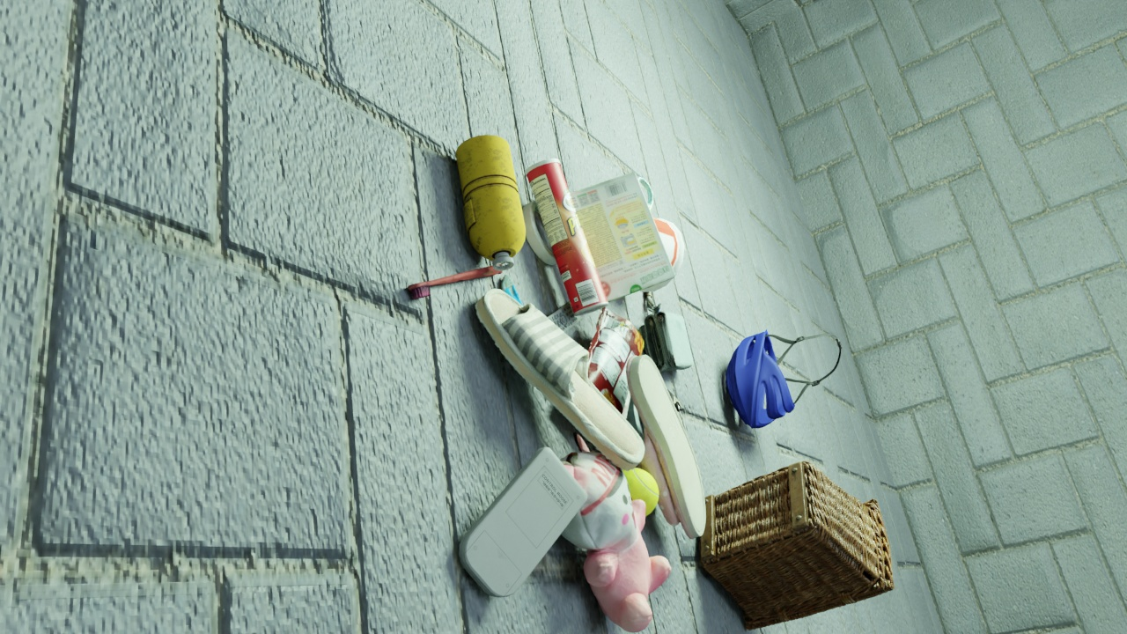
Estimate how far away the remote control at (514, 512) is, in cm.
81.1
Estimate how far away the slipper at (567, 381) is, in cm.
95.4
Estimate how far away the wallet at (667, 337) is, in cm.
136.7
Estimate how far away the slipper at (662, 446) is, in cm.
111.0
